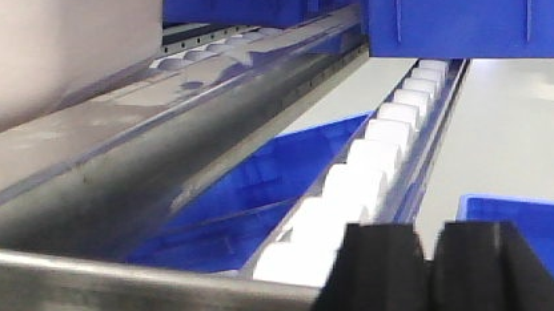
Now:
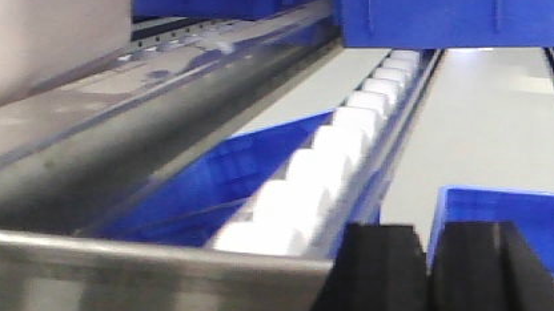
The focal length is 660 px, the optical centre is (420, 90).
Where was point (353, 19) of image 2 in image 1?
[381, 28]
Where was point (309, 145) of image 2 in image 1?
[343, 160]
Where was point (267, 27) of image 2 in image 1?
[296, 36]
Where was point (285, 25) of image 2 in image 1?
[314, 35]
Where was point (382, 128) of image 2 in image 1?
[415, 141]
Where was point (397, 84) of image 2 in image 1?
[427, 95]
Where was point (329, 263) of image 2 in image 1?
hidden
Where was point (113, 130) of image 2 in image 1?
[149, 144]
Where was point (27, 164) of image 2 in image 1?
[64, 180]
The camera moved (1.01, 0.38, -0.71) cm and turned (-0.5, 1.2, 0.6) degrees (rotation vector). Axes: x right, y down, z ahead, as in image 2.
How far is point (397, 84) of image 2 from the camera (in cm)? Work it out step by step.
Match in image 1: (427, 95)
Lens distortion: small
Corrected for the turn = (427, 95) rotated by (0.5, -1.2, -0.6) degrees = (413, 89)
Parallax in x = 413 - 397 = 16 px
Pixels from centre = 413 - 420 = -7 px
Depth = (focal length × move right - pixels from centre × move ahead) / parallax = (660 × 1.01 - (-7) × (-0.71)) / 16 = (666.6 - 4.97) / 16 = 661.63 / 16 = 41.4 cm
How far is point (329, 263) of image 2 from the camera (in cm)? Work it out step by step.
Match in image 1: hidden, so can't triangulate
Depth by eye ≈ 14.5 cm
